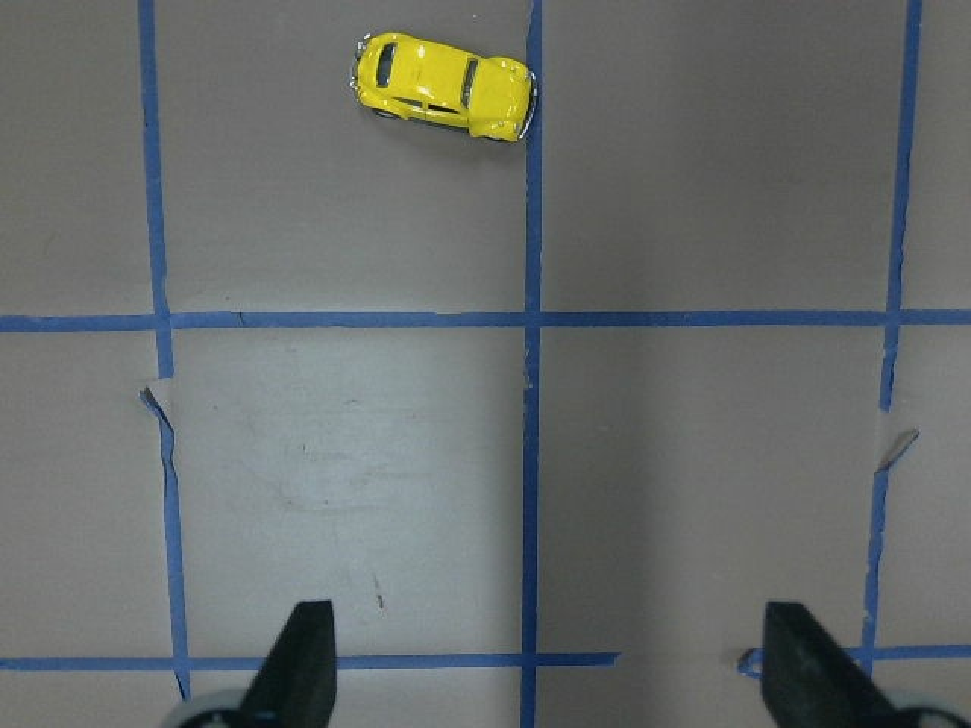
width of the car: 4.5 cm
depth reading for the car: 41.8 cm
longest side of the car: 11.5 cm
